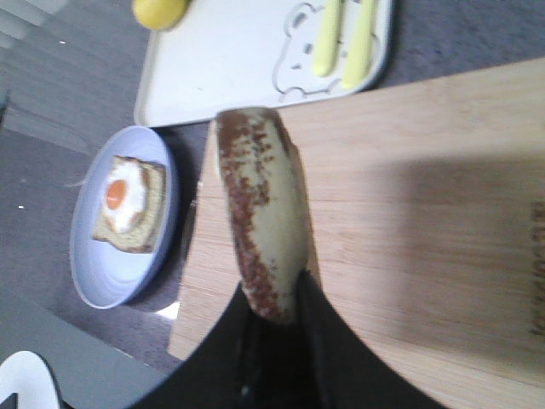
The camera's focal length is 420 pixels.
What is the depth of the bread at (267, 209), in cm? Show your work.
Physical size: about 5.4 cm
Edge pixels: (248, 108), (290, 321)
Size in pixels = sqrt((290 - 248)^2 + (321 - 108)^2) = 217 px
Distance from the camera = focal length * physical size / size in pixels = 420 * 5.4 / 217 = 10.5 cm
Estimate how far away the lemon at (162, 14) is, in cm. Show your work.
Physical size: about 6.7 cm
Edge pixels: (134, 14), (182, 14)
Size in pixels = 182 - 134 = 48 px
Distance from the camera = focal length * physical size / size in pixels = 420 * 6.7 / 48 = 58.6 cm
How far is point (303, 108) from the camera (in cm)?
36.4
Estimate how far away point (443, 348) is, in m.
0.239
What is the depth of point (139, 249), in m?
0.477
